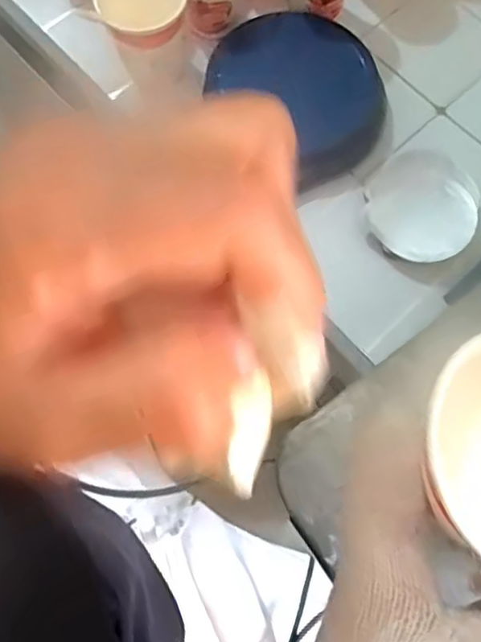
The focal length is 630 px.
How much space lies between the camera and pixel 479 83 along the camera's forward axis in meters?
0.52

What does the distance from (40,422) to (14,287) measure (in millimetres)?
31

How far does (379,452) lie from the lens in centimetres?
20.7

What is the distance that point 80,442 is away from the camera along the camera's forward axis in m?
0.14

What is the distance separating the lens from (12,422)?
0.14m

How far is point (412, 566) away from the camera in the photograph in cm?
19.8

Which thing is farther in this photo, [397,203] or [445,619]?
[397,203]

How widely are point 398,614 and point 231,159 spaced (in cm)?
14.5

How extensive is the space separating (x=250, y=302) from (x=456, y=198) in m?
0.38

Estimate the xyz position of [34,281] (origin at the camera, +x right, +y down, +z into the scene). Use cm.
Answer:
(-4.1, -0.9, 12.8)

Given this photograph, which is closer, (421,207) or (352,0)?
(421,207)

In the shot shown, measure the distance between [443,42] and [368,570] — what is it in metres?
0.48

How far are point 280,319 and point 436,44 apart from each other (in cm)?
49.8

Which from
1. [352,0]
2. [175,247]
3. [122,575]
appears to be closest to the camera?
[175,247]

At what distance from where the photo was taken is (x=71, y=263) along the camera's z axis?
0.13 m

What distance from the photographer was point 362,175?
0.49 m

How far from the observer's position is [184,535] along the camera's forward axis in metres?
0.55

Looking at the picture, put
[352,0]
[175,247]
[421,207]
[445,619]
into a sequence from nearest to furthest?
[175,247]
[445,619]
[421,207]
[352,0]

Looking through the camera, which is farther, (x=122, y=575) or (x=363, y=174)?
(x=363, y=174)

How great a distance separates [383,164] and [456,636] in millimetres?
376

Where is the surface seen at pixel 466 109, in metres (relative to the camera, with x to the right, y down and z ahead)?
(0.193, -0.181, 0.509)

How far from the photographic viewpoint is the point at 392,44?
0.52m

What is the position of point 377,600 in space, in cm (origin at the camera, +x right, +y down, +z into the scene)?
(4.1, 8.1, 19.8)
